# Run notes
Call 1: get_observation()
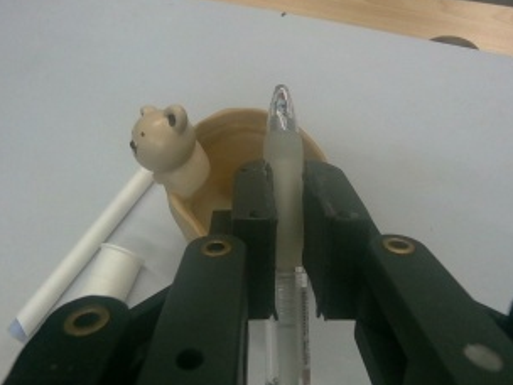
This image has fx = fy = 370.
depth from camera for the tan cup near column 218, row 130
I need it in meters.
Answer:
0.180
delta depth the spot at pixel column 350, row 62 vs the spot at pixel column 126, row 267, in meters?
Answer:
0.082
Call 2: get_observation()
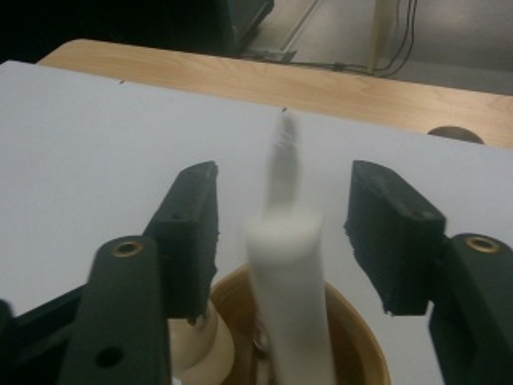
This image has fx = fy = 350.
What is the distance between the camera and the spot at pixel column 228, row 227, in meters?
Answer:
0.254
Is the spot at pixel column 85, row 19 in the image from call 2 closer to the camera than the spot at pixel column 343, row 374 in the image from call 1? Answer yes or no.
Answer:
No
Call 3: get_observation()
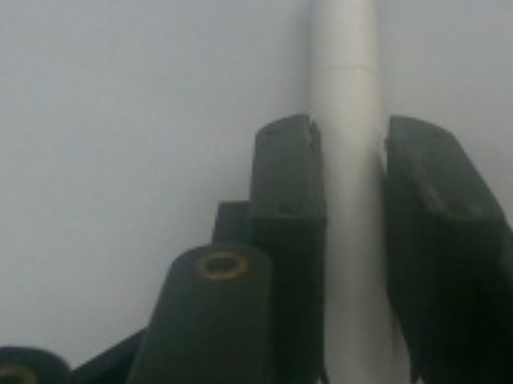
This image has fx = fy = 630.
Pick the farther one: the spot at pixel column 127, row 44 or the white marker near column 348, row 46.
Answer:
spot at pixel column 127, row 44
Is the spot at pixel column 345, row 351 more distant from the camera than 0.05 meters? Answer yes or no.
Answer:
Yes
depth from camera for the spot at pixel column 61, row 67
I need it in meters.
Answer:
0.125
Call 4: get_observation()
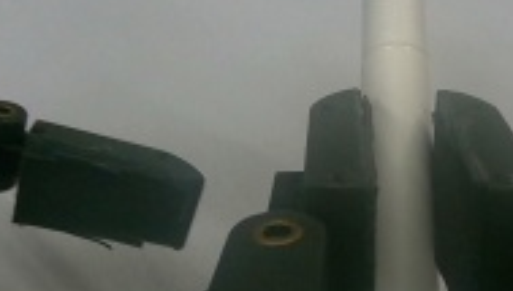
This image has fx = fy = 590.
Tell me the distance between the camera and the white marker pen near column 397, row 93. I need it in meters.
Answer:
0.094
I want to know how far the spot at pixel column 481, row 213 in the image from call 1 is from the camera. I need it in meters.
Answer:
0.216
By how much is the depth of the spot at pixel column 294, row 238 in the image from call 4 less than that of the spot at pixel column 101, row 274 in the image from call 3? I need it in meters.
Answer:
0.039
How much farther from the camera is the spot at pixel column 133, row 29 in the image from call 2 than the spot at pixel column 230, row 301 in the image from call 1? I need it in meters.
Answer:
1.147
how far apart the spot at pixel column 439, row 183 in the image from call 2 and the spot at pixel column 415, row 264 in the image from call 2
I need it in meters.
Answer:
0.215
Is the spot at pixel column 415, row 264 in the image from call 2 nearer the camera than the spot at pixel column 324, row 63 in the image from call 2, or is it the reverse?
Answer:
spot at pixel column 415, row 264 in the image from call 2
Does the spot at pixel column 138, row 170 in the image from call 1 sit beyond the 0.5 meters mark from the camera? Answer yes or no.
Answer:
No
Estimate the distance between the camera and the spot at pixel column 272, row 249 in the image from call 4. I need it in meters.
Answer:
0.068
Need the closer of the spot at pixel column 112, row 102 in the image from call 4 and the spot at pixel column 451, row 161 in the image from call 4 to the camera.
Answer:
spot at pixel column 451, row 161 in the image from call 4
